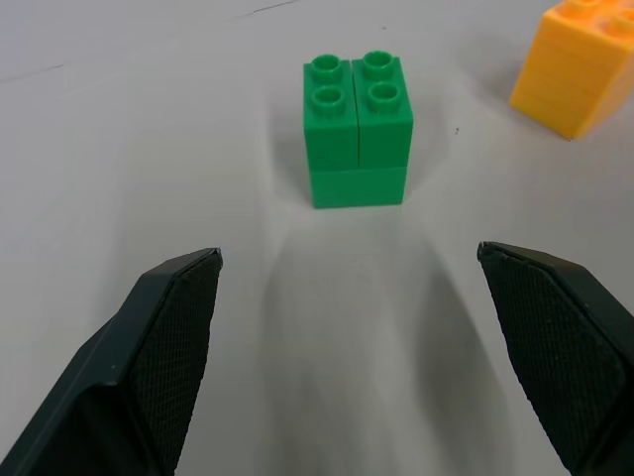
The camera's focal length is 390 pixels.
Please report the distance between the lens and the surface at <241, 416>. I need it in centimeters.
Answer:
About 10.2 centimeters.
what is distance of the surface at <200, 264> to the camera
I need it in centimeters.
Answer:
The camera is 8.7 centimeters from the surface at <200, 264>.
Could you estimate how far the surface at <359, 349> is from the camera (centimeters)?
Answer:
I'd estimate 11.1 centimeters.
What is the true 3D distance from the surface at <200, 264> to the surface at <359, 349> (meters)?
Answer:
About 0.051 meters.
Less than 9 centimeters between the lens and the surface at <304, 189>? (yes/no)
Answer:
no
